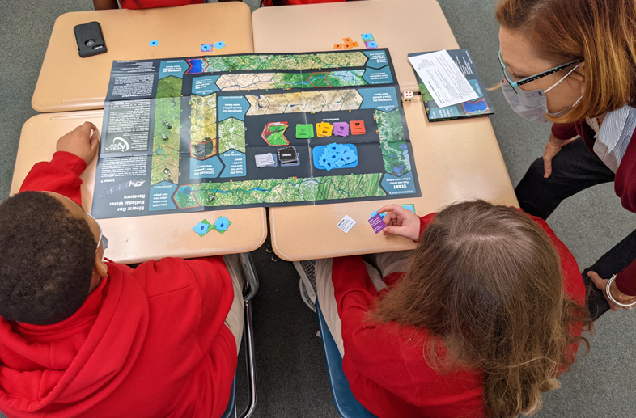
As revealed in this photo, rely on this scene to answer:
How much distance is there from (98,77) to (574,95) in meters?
1.52

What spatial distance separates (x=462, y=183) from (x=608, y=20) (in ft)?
1.93

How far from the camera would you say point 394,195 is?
4.09 ft

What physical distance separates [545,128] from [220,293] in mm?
2120

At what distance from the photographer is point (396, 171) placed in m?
1.28

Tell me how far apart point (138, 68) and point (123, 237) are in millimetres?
666

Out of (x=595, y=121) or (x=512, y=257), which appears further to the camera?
(x=595, y=121)

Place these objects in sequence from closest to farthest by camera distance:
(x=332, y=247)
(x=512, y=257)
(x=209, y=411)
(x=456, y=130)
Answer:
(x=512, y=257) → (x=209, y=411) → (x=332, y=247) → (x=456, y=130)

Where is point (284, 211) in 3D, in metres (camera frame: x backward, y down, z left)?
(-1.20, 0.01, 0.10)

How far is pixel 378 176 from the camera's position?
1.27 metres

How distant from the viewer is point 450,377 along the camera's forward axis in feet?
2.69

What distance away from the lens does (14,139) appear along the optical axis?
2112 mm

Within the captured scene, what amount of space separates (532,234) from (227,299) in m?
0.79

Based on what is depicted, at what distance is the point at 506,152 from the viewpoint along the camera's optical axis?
2227 mm

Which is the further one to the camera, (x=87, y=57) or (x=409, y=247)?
(x=87, y=57)

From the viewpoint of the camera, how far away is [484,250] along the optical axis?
76 cm

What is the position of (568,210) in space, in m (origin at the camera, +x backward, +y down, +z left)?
(-2.07, 0.01, -1.32)

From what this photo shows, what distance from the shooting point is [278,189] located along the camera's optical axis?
1227mm

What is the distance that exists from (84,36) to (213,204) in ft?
2.90

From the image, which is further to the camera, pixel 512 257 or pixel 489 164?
pixel 489 164

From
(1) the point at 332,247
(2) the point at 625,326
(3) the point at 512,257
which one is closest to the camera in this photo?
(3) the point at 512,257

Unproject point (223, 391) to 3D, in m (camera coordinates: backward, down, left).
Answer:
(-1.02, 0.48, 0.25)

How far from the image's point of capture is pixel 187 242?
1148 mm
